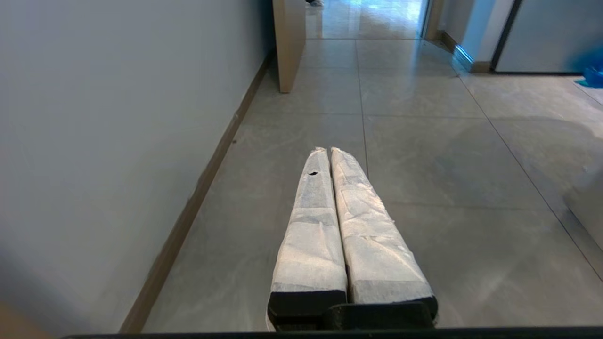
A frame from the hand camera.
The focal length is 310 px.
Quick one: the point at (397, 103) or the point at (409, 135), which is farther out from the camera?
the point at (397, 103)
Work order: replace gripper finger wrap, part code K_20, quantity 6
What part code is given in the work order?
The part code is K_20.
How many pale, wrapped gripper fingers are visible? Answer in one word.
Two
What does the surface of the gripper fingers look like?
Wrinkled, whitish wrapping
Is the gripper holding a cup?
No, it's holding nothing.
